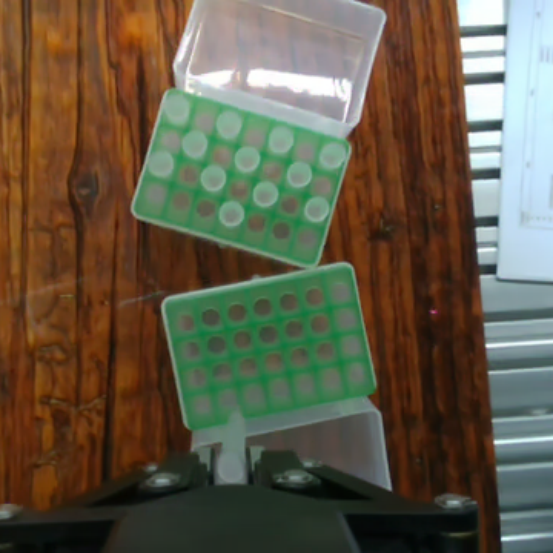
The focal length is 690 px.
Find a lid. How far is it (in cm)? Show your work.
Position in the image: (274, 54)
Edge pixels: (186, 28), (369, 74)
Apparent size = √((369 - 186)² + (74 - 28)²) = 189 px
Physical size ≈ 15.4 cm
Depth = focal length · physical size / apparent size = 690 · 15.4 / 189 = 56.2 cm
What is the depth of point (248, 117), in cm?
43.6
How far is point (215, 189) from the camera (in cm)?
42.4
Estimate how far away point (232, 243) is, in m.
0.438
